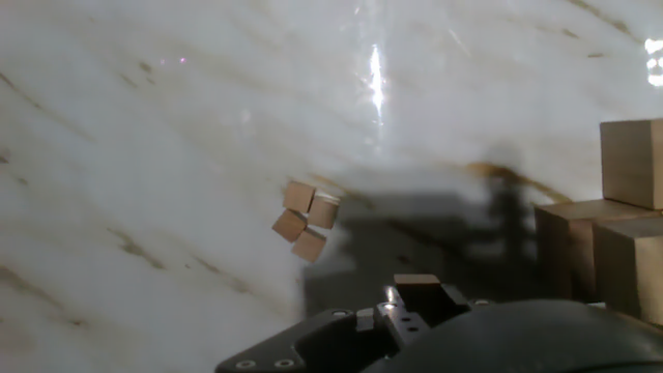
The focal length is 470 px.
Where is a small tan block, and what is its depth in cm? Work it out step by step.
Pixel: (288, 226)
Opposite edges: (282, 235), (299, 213)
Size in the image = √((299 − 282)² + (235 − 213)²) = 28 px
Real size ≈ 2.1 cm
Depth = focal length × real size / size in the image = 470 × 2.1 / 28 = 35.2 cm
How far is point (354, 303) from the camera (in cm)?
37.7
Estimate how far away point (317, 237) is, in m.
0.355
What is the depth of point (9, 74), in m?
0.367
